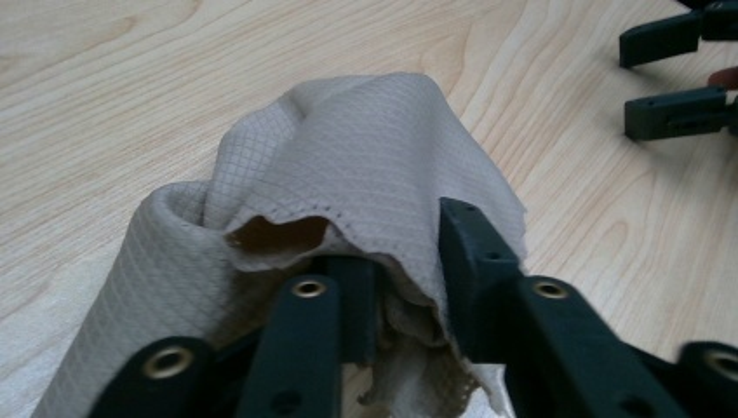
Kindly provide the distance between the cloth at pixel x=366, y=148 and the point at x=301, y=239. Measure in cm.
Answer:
2.5
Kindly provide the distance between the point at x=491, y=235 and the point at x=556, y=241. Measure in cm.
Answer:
9.8
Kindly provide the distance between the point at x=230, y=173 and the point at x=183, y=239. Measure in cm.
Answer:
2.5
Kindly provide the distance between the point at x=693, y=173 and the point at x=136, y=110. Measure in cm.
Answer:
28.1
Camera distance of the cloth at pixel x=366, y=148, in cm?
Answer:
8.6
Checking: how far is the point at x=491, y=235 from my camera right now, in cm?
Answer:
8.1
